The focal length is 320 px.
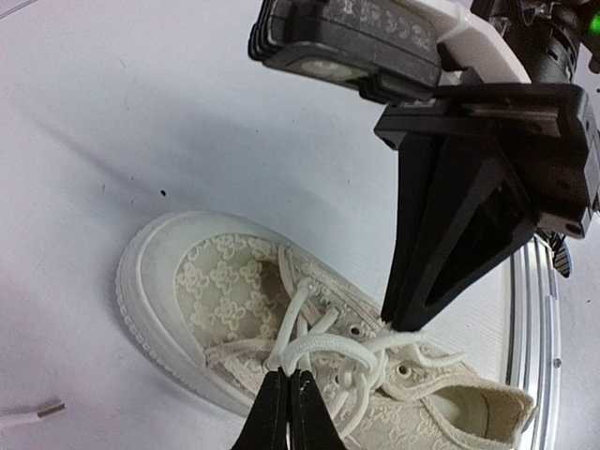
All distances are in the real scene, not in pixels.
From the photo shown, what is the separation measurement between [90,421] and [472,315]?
0.30 meters

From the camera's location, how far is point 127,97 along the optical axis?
0.24 metres

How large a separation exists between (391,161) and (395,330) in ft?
0.75

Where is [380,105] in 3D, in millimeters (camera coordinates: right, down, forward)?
(108, -140, 366)

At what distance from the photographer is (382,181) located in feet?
0.96

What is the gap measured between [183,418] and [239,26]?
0.42 meters

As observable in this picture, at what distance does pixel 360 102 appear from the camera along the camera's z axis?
1.159ft

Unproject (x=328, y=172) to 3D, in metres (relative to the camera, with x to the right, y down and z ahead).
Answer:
(0.032, -0.040, 0.273)

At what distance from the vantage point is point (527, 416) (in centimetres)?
11.5

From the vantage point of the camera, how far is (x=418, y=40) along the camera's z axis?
0.250ft

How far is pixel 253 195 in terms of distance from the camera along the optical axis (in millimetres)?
234

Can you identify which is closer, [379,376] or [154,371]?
[379,376]

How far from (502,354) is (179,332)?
0.29 m

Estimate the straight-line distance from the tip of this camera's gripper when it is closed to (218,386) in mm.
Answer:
49

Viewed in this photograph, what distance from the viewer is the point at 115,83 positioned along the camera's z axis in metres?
0.24

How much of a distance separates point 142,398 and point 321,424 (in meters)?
0.13

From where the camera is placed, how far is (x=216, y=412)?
0.15m

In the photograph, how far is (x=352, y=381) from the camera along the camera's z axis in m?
0.12

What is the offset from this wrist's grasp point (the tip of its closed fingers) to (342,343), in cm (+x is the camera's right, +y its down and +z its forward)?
(1.8, -0.8, 1.3)

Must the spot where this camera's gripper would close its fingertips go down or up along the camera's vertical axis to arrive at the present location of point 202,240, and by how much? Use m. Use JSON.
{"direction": "up", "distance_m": 0.042}

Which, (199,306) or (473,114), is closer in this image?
(473,114)

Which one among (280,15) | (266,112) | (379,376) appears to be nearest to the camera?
(280,15)

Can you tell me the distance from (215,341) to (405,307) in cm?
8.2

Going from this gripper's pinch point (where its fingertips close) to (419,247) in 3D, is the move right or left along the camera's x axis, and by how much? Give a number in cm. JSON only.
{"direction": "right", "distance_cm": 4.8}

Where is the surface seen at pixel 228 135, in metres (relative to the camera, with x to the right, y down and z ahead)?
(-0.053, -0.069, 0.255)

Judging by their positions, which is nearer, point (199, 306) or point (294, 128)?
point (199, 306)

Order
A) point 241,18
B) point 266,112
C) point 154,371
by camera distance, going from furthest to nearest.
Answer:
point 241,18, point 266,112, point 154,371
